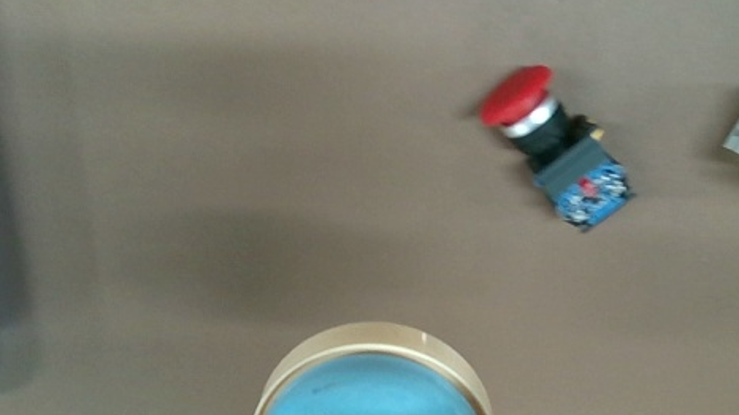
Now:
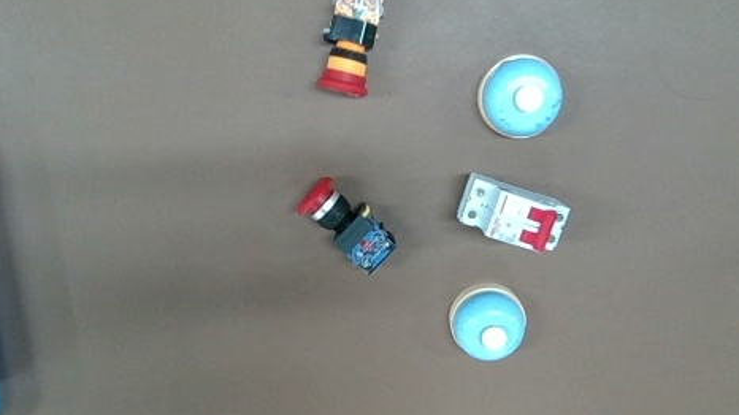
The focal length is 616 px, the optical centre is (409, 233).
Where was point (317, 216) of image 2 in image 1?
[516, 131]
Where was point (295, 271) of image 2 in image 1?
[451, 214]
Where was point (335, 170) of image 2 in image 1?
[546, 55]
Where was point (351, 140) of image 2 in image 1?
[582, 5]
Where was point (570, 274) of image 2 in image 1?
out of view
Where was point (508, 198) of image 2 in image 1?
out of view
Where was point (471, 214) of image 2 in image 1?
out of view
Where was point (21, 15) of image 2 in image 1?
out of view
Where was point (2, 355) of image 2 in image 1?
out of view
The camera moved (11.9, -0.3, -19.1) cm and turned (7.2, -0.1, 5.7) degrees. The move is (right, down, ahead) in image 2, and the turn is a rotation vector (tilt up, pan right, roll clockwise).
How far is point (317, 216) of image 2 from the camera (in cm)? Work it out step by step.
Match in image 1: (516, 131)
Lens distortion: small
With the camera's turn undone = (516, 131) rotated by (-7.2, 0.1, -5.7) degrees = (509, 199)
Parallax in x = 509 - 317 = 192 px
Pixels from centre = 509 - 409 = 100 px
Depth = (focal length * move right - pixels from centre * move ahead) / parallax = (616 * 11.9 - 100 * (-19.1)) / 192 = (7330.4 - (-1910)) / 192 = 9240.4 / 192 = 48.1 cm
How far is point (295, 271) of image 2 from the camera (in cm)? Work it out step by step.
Match in image 1: (451, 214)
Lens distortion: small
With the camera's turn undone = (451, 214) rotated by (-7.2, 0.1, -5.7) degrees = (454, 287)
Parallax in x = 454 - 295 = 159 px
Pixels from centre = 454 - 409 = 45 px
Depth = (focal length * move right - pixels from centre * move ahead) / parallax = (616 * 11.9 - 45 * (-19.1)) / 159 = (7330.4 - (-859.5)) / 159 = 8189.9 / 159 = 51.5 cm
